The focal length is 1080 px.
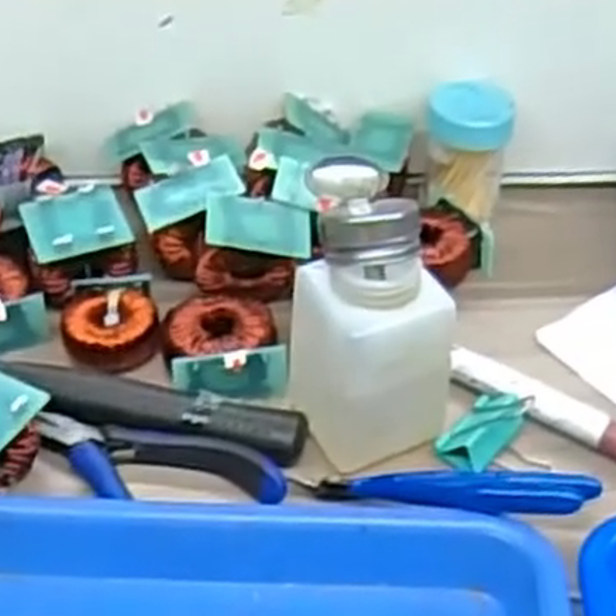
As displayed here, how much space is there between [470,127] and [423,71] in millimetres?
55

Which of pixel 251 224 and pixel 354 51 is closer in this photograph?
pixel 251 224

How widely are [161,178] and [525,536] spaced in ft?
0.846

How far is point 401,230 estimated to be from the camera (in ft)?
1.387

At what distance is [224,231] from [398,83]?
154 millimetres

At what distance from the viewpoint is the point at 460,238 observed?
21.74 inches

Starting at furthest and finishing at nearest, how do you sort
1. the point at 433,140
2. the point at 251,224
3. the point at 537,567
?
the point at 433,140
the point at 251,224
the point at 537,567

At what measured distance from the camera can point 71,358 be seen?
0.512 m

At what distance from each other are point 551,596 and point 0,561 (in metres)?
0.202

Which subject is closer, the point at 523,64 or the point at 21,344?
the point at 21,344

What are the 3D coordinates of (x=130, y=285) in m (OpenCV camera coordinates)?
(-0.087, -0.011, 0.534)

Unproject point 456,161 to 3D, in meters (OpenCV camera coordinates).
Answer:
(0.080, -0.079, 0.575)

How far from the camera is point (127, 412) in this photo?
1.533 feet

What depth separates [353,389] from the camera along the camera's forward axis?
1.436 ft

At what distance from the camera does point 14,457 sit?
18.02 inches

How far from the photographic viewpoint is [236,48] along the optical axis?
568mm

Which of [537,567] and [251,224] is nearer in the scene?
[537,567]

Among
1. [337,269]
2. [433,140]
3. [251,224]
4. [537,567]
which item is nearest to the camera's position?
[537,567]

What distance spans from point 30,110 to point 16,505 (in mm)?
248

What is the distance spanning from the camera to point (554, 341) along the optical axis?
537 millimetres

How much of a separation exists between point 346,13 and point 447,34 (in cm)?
5.8

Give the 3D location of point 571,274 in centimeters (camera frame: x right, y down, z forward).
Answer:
(14.2, -1.8, 57.5)

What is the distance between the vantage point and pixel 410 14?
1.860 feet
